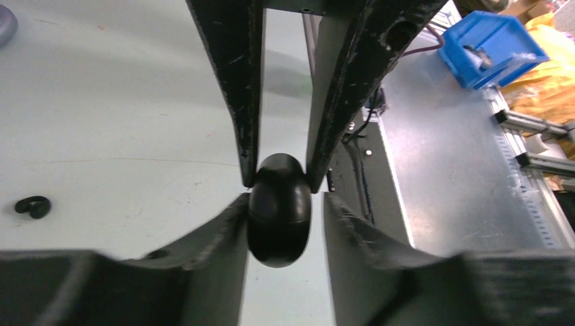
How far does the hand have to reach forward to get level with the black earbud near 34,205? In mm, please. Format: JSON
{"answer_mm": 66}
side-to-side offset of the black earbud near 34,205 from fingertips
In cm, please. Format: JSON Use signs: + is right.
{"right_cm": -24}
